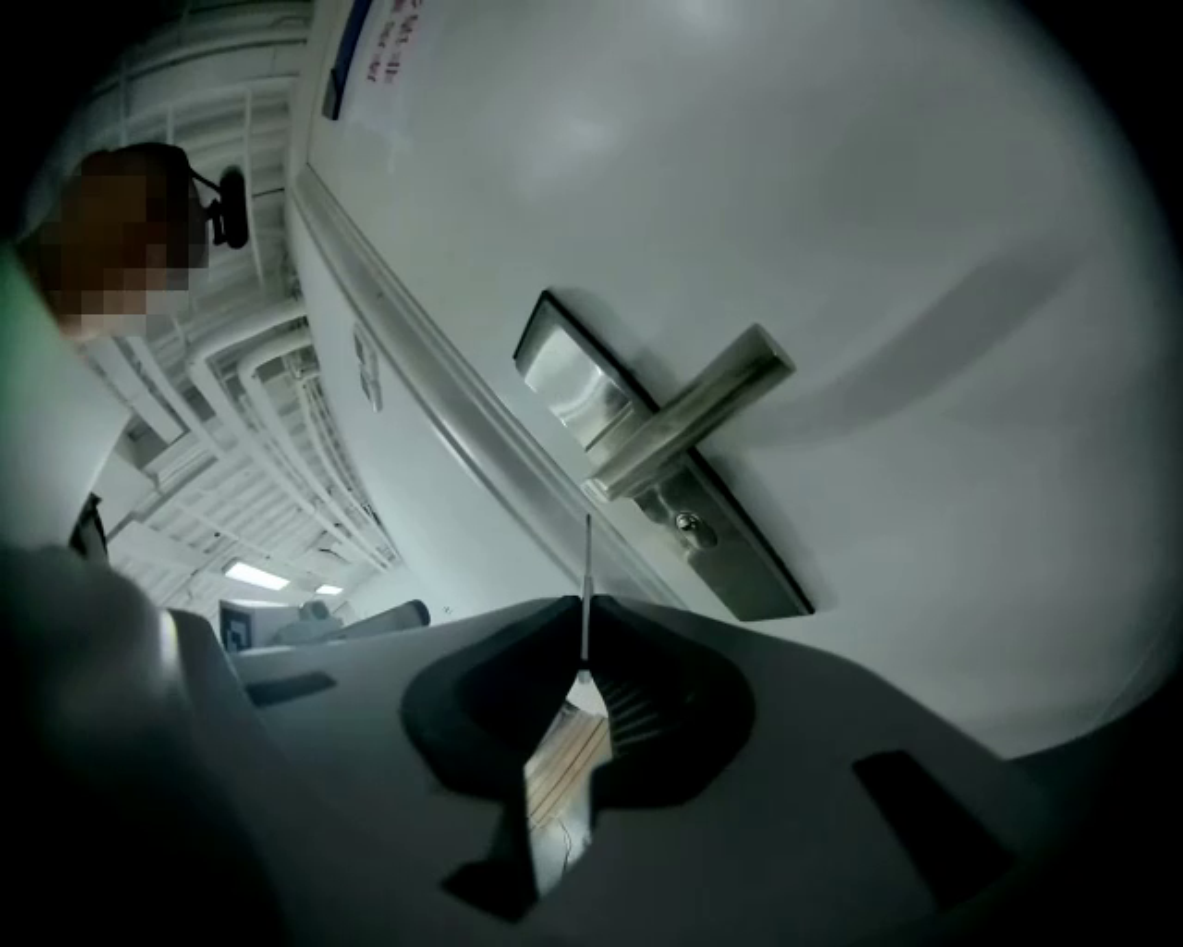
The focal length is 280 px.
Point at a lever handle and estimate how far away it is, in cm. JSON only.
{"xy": [707, 407], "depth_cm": 9.7}
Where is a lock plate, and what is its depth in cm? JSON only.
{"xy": [747, 570], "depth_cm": 19.6}
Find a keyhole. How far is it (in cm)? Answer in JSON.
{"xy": [692, 526], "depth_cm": 20.5}
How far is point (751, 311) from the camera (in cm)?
11.9
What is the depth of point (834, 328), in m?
0.099
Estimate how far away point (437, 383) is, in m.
0.303
